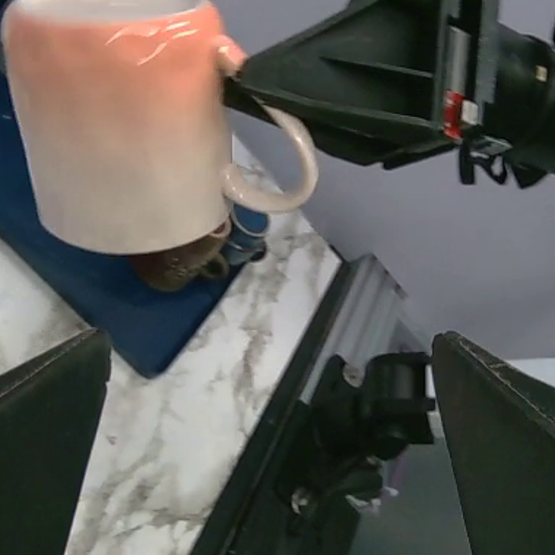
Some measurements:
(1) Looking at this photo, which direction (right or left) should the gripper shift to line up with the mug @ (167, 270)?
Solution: Left.
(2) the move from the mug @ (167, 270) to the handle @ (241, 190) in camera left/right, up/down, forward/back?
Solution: 9.4 cm to the right / 3.4 cm up / 28.4 cm back.
